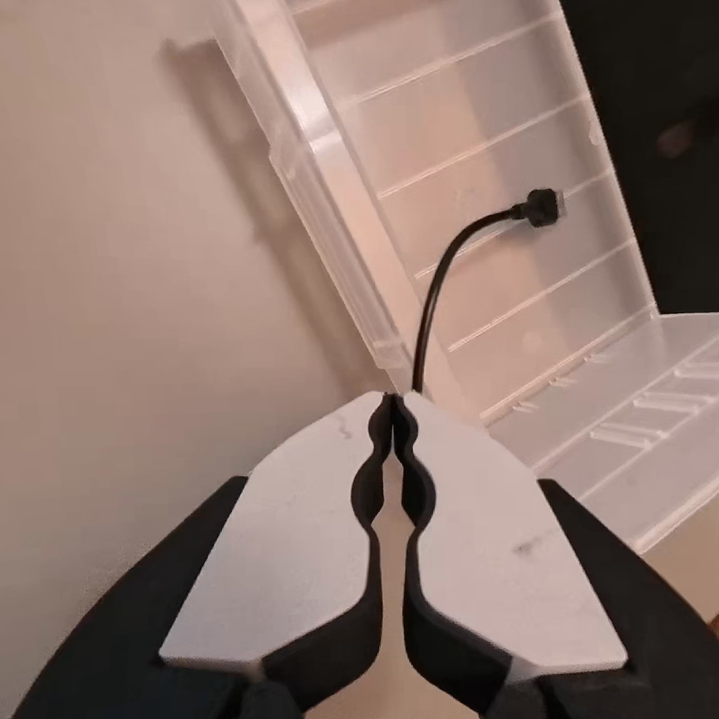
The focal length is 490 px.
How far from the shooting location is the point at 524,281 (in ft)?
0.750

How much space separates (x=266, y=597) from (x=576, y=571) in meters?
0.048

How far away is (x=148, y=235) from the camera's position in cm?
18.7

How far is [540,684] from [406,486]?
0.163 ft

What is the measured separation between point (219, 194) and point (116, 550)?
0.447ft

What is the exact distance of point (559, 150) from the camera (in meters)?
0.234

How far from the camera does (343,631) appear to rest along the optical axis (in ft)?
0.211

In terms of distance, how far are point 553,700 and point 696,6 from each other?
0.741ft

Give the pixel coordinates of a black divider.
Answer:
(682, 65)

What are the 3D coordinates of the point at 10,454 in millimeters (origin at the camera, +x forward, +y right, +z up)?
(172, -118, -34)

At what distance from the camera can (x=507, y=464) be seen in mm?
95

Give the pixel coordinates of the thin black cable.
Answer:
[435, 286]

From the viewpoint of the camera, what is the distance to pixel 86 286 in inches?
7.13

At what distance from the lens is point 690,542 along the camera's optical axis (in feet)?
0.853

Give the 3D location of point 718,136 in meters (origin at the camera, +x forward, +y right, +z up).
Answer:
(0.189, 0.136, 0.082)

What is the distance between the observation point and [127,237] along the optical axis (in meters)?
0.185

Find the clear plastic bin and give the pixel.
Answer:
(290, 33)
